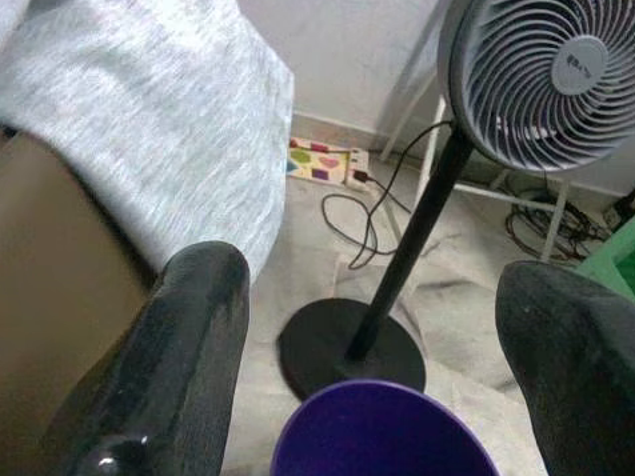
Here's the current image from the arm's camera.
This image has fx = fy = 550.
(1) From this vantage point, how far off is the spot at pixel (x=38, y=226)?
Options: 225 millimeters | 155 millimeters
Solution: 155 millimeters
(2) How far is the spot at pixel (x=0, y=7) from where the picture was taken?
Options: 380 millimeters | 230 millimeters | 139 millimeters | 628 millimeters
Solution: 139 millimeters
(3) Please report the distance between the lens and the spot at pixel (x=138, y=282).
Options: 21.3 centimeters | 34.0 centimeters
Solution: 21.3 centimeters
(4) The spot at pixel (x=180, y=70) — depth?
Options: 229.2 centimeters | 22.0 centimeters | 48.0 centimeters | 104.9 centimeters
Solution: 22.0 centimeters
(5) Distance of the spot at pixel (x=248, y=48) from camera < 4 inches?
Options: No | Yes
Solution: No
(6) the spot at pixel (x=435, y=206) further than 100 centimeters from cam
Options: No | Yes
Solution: No
